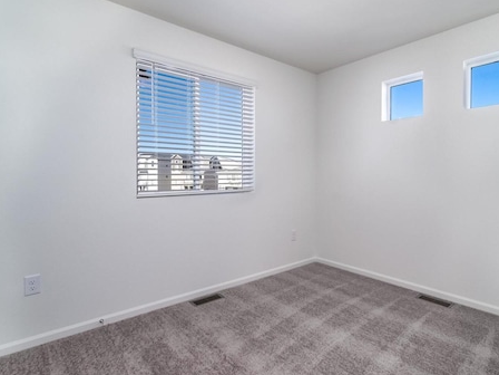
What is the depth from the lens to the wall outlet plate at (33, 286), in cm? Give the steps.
Edges: (32, 274), (32, 295)
Physical span across the line of sight ~ 14.0 cm
Apparent span = 295 - 274 = 21 px
Focal length ~ 300 px
Depth = focal length * physical span / apparent span = 300 * 14.0 / 21 = 200.0 cm
